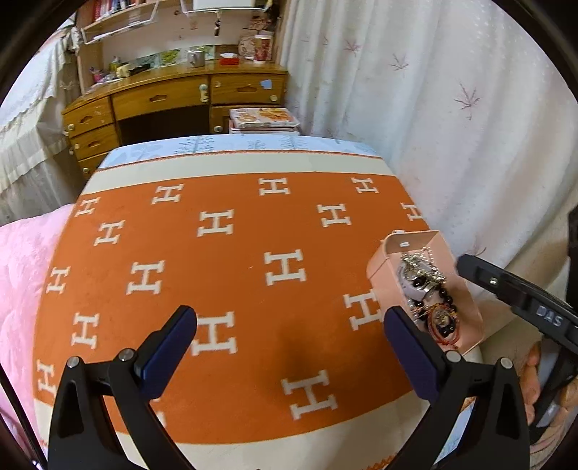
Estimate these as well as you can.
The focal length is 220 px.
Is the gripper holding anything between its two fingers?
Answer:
No, the space between its fingers is empty.
Need the camera-distance difference: the point at x=223, y=130 minus the point at x=282, y=229.
Answer:
About 653 millimeters
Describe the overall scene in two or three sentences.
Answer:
A robot gripper with two dark fingers reaches over a surface covered with a patterned cloth, where an open container of jewellery sits near the right edge. Behind it is a wooden desk with drawers, with magazines or books stacked in front of it. Light-coloured fabric hangs at both sides of the room.
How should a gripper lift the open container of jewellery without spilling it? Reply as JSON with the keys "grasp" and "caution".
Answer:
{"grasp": "hold it firmly by its outer side walls", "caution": "keep it level and move slowly, as it has no lid on and the jewellery inside is loose"}
How far off is the pale curtain at x=451, y=108 from whoever took this picture?
Answer:
About 241 millimeters
Need to know how much deeper the orange blanket at x=231, y=274 is than the point at x=319, y=429.
Answer:
About 90 millimeters
